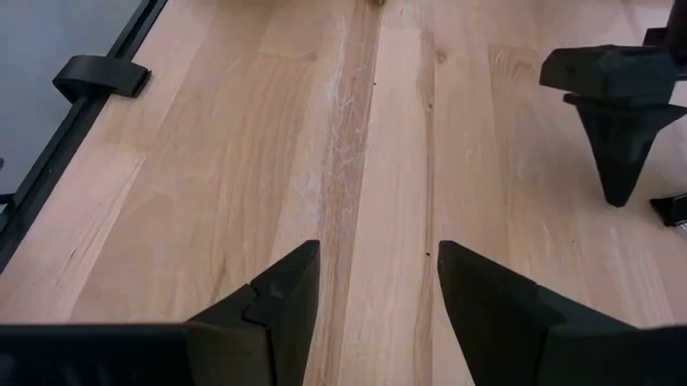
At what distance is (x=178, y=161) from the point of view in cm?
22.2

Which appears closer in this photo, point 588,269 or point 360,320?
point 360,320

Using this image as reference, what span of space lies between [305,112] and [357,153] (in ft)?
0.17

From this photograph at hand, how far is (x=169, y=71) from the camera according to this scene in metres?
0.26

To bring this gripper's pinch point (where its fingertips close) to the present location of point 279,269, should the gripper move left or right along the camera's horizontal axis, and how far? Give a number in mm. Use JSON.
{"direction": "left", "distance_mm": 26}

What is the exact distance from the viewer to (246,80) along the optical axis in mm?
258

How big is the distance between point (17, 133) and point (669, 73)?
381 mm

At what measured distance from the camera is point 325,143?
0.24 meters

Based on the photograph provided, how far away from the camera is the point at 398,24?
11.83 inches

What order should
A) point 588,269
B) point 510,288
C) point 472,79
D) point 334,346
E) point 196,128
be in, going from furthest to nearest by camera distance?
1. point 472,79
2. point 196,128
3. point 588,269
4. point 334,346
5. point 510,288

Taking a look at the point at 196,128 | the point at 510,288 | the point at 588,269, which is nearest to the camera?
the point at 510,288

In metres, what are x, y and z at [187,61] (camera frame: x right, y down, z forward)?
(-0.120, -0.102, 0.263)

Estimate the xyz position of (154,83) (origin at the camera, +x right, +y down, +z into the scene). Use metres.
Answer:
(-0.139, -0.082, 0.251)

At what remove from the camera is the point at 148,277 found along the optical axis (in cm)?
18.8

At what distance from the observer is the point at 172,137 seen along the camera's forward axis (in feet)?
0.76

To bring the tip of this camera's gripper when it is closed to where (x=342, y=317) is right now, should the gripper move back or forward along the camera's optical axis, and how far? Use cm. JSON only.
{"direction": "forward", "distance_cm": 7.6}

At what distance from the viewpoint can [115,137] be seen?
22.7 cm

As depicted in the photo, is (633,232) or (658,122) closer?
(658,122)

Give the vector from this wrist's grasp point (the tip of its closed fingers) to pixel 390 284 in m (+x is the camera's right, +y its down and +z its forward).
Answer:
(0.015, 0.032, 0.086)

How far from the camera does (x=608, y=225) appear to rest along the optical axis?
0.22 metres

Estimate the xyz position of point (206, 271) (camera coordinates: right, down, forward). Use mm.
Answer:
(-77, 42, 191)

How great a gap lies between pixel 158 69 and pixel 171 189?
10.6 cm

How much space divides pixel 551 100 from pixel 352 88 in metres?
0.16

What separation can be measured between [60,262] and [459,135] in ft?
0.85

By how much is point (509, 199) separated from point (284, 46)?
0.20 metres

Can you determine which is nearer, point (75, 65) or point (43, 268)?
point (43, 268)

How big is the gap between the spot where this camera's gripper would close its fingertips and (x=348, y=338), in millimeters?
92
